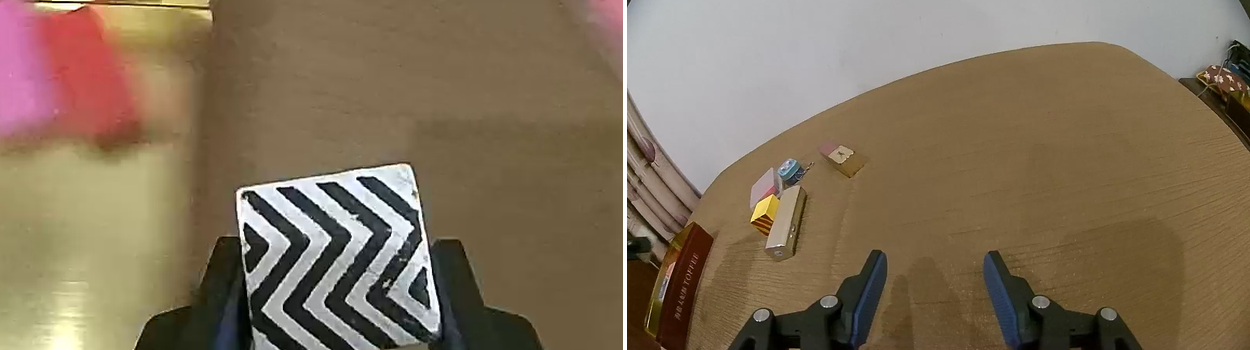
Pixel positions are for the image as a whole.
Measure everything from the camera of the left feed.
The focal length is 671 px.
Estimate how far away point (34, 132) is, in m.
0.235
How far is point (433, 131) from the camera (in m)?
0.257
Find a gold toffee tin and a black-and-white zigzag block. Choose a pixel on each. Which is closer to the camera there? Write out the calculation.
Gold toffee tin: at (1, 221), depth: about 22.4 cm
Black-and-white zigzag block: at (338, 282), depth: about 10.3 cm
Depths: 10.3 < 22.4
Closer: black-and-white zigzag block
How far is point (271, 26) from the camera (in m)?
0.276
